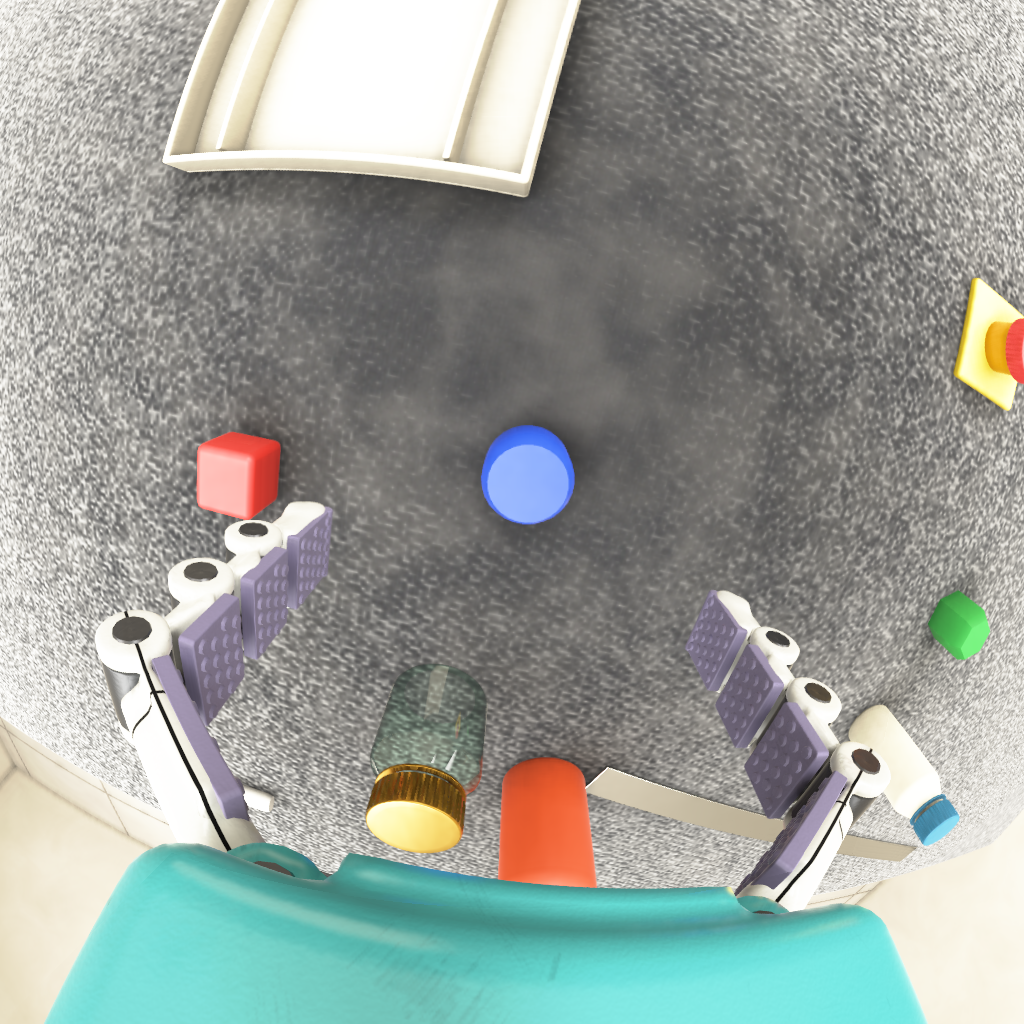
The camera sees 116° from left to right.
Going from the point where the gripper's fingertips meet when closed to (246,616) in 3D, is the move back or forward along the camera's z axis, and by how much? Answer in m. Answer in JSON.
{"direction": "back", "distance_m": 0.049}

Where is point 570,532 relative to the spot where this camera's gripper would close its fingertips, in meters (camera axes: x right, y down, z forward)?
(0.027, -0.011, 0.099)

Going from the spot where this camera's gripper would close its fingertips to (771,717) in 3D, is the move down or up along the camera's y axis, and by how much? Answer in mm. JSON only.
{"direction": "down", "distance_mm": 30}

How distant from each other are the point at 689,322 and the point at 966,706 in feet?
1.417

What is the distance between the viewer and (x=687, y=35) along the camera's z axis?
6.17 inches

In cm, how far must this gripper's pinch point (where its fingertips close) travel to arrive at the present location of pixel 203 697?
9.3

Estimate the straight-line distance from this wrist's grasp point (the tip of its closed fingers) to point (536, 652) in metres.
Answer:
0.137

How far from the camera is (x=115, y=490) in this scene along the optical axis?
0.244m

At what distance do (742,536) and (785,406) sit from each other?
7.1 cm

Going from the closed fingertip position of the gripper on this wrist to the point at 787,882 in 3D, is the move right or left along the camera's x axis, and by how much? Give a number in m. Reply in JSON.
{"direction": "right", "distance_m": 0.041}

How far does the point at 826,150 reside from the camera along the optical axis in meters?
0.173

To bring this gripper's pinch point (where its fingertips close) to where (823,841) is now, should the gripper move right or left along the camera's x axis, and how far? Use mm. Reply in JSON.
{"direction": "right", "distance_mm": 49}

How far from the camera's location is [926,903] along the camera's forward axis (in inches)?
55.57

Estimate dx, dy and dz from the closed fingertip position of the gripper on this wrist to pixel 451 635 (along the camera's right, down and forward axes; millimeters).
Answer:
(-35, 46, 121)

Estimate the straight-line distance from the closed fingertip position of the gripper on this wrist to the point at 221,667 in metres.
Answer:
0.087

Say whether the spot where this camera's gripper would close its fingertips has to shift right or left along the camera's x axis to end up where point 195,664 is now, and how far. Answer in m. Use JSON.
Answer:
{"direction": "left", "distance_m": 0.059}

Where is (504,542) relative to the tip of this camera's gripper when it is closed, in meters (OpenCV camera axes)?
(-0.006, -0.006, 0.101)

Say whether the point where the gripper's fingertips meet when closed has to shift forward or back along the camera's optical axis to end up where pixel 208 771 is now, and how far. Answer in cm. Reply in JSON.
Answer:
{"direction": "back", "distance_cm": 9.6}

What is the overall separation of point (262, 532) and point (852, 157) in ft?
1.015

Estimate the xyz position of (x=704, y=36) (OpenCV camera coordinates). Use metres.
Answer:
(0.095, -0.234, 0.156)
